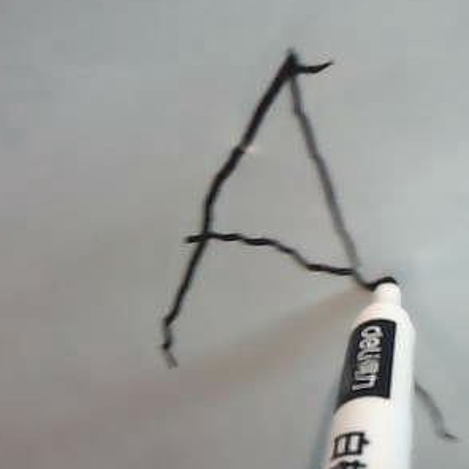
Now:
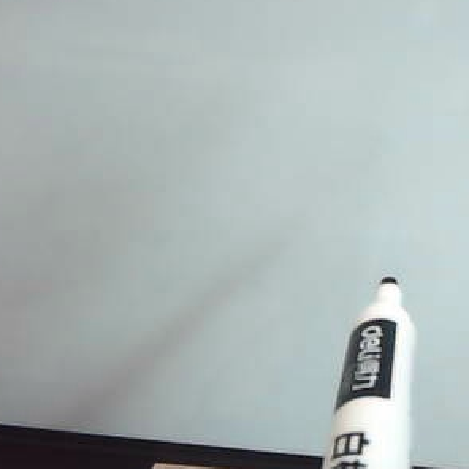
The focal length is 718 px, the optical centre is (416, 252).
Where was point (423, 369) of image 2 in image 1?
out of view
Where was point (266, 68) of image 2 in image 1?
out of view
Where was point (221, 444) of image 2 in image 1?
out of view
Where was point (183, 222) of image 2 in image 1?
out of view
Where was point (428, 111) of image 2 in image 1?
out of view
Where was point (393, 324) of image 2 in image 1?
moved
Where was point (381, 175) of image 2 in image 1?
out of view
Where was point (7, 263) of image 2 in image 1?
out of view
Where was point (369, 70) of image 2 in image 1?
out of view
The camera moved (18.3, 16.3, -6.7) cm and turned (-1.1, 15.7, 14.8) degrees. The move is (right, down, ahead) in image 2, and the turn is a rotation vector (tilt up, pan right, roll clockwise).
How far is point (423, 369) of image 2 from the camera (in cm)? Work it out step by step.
Same point in image 1: out of view, so can't triangulate
Depth by eye ≈ 35.0 cm
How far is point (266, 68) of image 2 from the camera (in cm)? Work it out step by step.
Same point in image 1: out of view, so can't triangulate
Depth by eye ≈ 27.8 cm
